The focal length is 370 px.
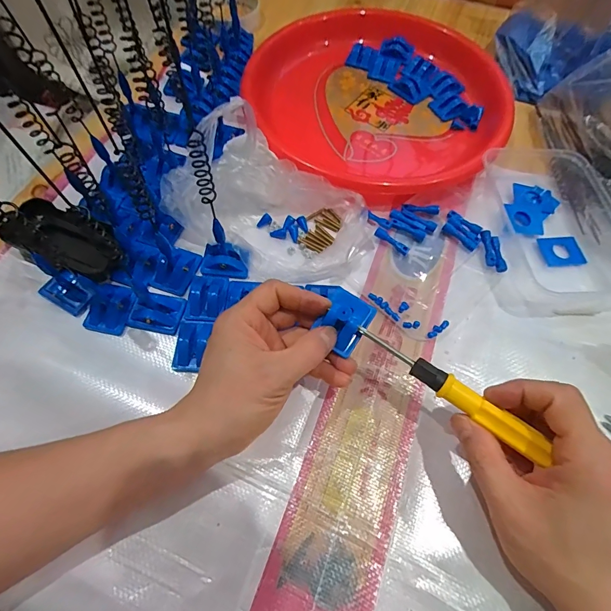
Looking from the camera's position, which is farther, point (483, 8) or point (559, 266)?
point (483, 8)

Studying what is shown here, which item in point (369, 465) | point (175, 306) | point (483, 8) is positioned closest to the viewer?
point (369, 465)

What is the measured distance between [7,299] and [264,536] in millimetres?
296

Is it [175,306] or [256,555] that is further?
[175,306]

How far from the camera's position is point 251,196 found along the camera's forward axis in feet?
1.239

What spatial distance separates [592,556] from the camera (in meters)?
0.188

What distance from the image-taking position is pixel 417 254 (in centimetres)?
36.5

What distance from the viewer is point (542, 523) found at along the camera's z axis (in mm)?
200

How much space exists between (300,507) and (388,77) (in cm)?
49.6

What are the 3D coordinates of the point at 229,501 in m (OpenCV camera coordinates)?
(-0.054, 0.139, 0.266)

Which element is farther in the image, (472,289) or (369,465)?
(472,289)

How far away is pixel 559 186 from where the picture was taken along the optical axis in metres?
0.401

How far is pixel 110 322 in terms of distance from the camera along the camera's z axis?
316 mm

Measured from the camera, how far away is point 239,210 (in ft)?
1.244

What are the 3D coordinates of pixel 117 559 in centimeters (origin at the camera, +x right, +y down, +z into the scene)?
(-12.4, 16.8, 24.8)

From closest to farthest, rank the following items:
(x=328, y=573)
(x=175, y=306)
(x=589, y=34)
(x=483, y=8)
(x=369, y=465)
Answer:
(x=328, y=573)
(x=369, y=465)
(x=175, y=306)
(x=589, y=34)
(x=483, y=8)

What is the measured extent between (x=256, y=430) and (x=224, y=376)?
41mm

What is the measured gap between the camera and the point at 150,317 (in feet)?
1.034

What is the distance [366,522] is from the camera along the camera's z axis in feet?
0.860

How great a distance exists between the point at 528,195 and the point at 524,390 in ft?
0.844

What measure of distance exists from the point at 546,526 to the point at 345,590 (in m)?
0.131

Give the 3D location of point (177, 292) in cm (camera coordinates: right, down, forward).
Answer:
(-11.6, -1.2, 34.0)

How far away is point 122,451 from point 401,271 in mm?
268
